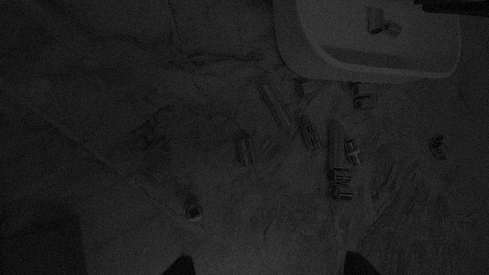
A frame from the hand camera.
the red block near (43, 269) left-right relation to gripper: left
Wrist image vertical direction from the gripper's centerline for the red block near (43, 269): down
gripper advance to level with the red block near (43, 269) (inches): 0.9
